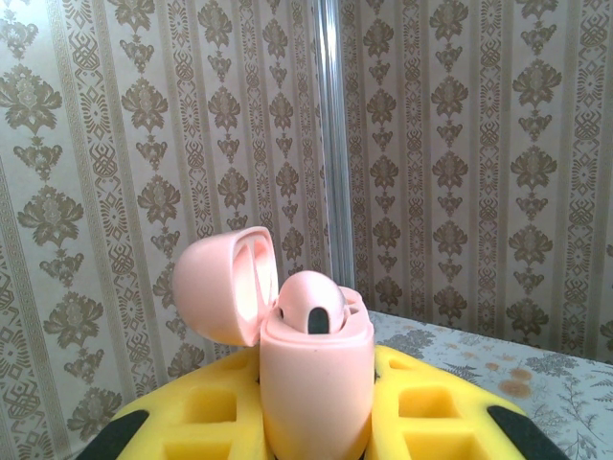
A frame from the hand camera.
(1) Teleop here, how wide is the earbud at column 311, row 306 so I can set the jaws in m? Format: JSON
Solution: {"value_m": 0.013}
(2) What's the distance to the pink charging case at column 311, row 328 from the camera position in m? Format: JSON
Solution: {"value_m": 0.061}
